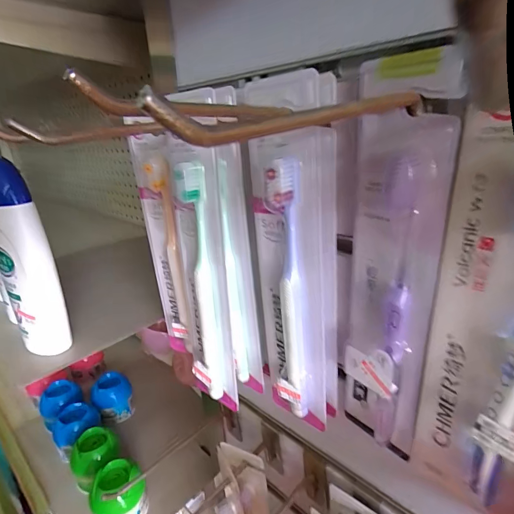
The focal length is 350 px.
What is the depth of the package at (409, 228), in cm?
20.0
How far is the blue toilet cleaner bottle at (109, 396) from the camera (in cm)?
60.4
